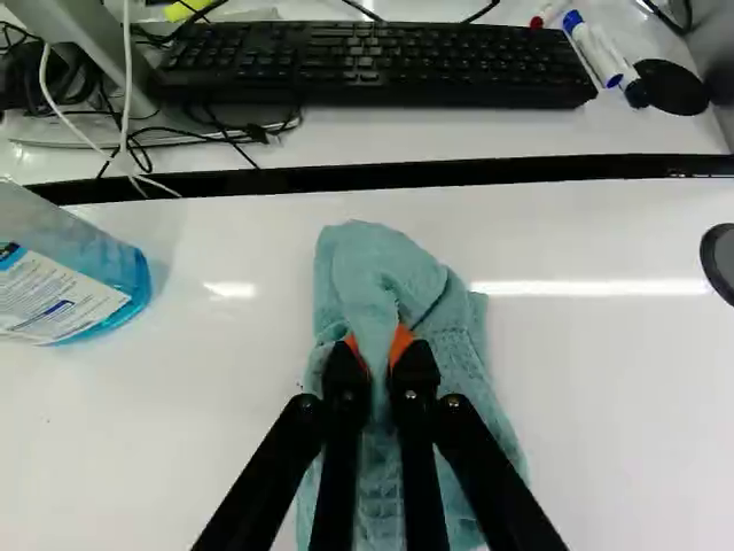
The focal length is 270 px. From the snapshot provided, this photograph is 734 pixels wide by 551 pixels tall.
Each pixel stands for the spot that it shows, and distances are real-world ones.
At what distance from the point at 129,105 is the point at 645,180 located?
484mm

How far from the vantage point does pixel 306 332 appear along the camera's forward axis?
22.0 centimetres

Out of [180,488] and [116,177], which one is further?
[116,177]

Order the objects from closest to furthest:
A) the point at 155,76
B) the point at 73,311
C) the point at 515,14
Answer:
1. the point at 73,311
2. the point at 155,76
3. the point at 515,14

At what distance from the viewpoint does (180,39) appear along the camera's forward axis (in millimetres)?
285

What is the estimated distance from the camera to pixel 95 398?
0.206 metres

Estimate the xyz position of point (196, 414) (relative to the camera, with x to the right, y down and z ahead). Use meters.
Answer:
(-0.134, 0.096, 0.201)

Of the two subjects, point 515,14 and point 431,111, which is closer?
point 431,111

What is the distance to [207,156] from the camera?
0.898 ft

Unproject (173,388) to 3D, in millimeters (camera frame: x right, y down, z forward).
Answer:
(-157, 79, 208)

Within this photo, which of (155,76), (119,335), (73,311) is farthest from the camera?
(155,76)

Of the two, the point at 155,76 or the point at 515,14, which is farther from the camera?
the point at 515,14

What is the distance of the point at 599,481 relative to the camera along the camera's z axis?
0.180m

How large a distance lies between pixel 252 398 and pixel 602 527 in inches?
9.96

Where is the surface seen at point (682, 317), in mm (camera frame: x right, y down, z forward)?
(246, 25, 214)

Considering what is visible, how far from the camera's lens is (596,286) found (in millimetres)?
226

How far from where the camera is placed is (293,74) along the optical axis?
0.866ft

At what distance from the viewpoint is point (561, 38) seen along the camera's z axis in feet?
0.948

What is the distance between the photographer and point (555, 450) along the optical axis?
188 millimetres

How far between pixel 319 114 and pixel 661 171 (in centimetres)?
35.0

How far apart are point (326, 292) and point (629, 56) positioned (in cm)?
44.7

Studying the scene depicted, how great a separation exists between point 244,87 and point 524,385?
363mm

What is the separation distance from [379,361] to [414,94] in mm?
267
